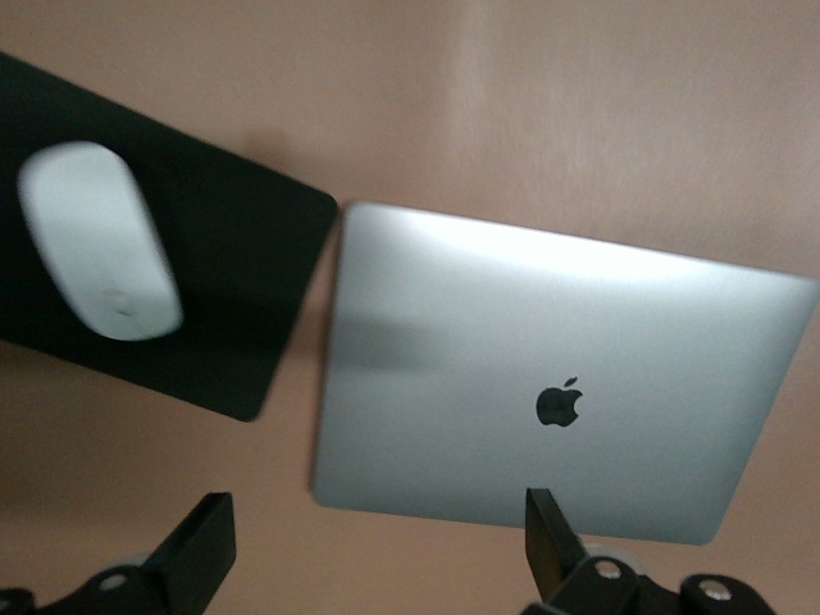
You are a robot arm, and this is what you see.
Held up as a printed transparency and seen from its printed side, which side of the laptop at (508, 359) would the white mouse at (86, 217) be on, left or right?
left

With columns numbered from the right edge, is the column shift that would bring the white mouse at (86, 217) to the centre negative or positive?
negative

